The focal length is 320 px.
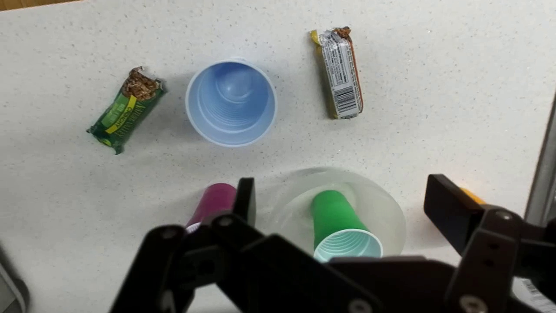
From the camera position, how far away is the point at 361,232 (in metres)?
0.422

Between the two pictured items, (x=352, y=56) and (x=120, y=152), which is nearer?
(x=352, y=56)

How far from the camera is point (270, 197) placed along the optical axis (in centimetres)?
51.0

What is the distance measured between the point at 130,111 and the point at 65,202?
20.4cm

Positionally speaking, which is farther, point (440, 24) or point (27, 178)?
point (27, 178)

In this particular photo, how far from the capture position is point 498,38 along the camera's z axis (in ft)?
1.373

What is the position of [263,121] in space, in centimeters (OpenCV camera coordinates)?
(-1.9, -3.9, 35.7)

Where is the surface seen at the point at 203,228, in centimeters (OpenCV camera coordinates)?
(-2.9, 2.7, 11.9)

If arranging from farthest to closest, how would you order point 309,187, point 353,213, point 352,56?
point 309,187 → point 353,213 → point 352,56

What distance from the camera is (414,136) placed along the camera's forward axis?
0.475 metres

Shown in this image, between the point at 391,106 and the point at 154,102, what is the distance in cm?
32.6

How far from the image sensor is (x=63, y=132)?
44.2cm

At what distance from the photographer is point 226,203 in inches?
17.04

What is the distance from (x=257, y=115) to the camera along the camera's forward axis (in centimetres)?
37.7

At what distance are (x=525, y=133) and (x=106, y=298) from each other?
0.761m

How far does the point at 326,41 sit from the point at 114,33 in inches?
10.30

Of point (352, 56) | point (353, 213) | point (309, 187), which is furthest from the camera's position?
point (309, 187)

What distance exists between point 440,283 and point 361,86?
1.247 feet

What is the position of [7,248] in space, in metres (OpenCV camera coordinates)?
(-0.449, 0.151, 0.525)

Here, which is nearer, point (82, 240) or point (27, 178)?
point (27, 178)

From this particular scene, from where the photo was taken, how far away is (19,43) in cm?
39.2

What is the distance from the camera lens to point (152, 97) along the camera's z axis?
415mm

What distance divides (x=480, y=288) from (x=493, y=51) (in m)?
0.455
